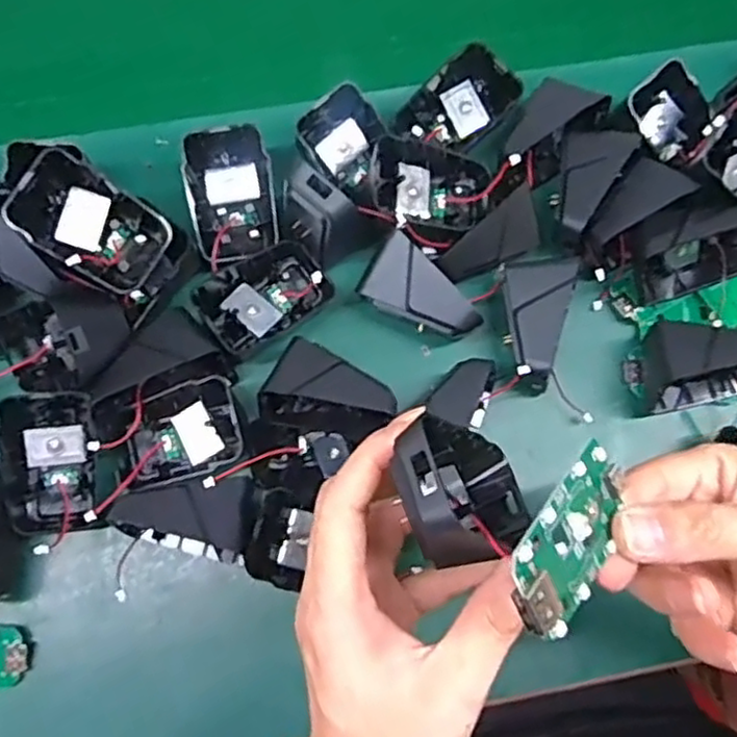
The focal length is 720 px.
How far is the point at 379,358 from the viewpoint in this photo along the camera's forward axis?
42.3cm

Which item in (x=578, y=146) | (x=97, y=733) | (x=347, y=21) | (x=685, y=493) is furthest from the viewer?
(x=347, y=21)

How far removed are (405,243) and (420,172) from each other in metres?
0.047

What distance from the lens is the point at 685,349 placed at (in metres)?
0.367

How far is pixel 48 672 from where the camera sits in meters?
0.362

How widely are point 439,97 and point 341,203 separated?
0.379 feet

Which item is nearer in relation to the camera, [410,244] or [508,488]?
[508,488]

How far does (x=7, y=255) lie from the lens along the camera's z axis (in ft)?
1.128

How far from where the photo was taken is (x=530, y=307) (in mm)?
372

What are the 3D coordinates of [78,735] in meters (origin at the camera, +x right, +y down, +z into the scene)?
(-0.142, 0.180, 0.353)

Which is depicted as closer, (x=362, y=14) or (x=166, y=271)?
(x=166, y=271)

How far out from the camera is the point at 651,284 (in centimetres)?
40.5

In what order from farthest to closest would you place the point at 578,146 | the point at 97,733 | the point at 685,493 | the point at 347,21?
the point at 347,21 > the point at 578,146 > the point at 97,733 > the point at 685,493

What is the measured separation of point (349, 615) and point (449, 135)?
287 mm

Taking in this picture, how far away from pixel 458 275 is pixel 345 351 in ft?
0.272

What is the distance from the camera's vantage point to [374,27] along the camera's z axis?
2.773 ft

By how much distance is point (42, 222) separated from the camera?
0.344m

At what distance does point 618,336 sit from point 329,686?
0.263 m

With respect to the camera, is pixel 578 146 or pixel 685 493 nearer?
pixel 685 493

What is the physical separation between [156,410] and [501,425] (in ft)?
0.600

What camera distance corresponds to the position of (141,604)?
14.43 inches

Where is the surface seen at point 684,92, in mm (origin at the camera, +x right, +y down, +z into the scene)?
(180, -157, 410)

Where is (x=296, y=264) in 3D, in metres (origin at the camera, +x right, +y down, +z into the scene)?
(-0.040, -0.057, 0.398)
